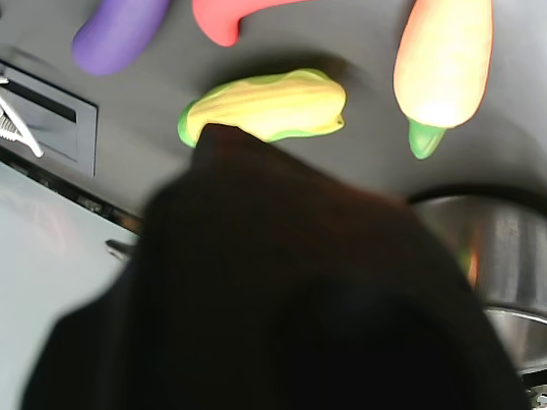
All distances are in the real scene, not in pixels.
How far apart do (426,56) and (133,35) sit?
17.2 centimetres

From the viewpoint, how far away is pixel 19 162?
1.756 feet

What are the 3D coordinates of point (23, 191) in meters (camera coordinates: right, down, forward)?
(-0.357, -0.020, 0.546)

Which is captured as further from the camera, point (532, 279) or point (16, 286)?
point (16, 286)

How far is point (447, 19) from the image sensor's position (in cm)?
17.3

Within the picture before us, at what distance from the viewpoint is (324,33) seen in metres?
0.238

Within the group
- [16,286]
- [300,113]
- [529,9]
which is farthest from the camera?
[16,286]

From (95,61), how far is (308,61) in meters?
0.142

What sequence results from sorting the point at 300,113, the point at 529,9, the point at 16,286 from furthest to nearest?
1. the point at 16,286
2. the point at 300,113
3. the point at 529,9

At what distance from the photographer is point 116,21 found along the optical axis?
23.6cm

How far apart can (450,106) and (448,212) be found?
12.1cm

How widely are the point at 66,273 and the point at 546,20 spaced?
23.43 inches

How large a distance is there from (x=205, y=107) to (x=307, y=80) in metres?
0.072

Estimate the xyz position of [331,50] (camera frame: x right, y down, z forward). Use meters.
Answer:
(0.035, -0.092, 0.247)

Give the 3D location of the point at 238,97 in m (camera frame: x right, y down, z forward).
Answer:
(-0.021, -0.065, 0.259)

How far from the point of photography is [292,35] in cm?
24.6

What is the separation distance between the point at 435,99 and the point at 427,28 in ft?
0.119

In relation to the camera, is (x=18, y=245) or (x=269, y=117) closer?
(x=269, y=117)

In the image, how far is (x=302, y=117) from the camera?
0.804 feet

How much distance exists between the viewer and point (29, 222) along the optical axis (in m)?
0.536

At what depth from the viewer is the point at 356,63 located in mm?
250

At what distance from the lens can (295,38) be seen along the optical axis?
0.812 feet

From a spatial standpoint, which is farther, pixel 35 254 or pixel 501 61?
pixel 35 254
